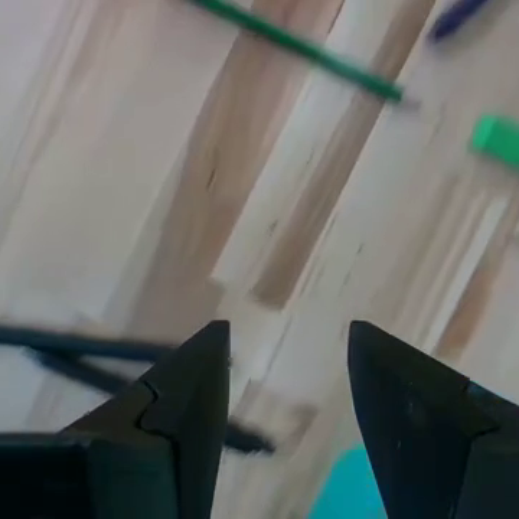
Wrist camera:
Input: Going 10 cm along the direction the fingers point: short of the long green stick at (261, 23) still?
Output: Yep
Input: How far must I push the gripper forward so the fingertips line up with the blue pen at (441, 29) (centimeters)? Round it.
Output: Around 19 cm
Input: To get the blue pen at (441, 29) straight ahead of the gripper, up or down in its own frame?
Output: Up
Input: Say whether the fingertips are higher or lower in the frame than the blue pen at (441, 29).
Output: Lower
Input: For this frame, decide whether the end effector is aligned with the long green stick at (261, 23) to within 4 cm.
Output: Nope
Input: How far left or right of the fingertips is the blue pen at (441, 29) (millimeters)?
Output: Right 92 mm
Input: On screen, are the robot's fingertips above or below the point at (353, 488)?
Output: Above
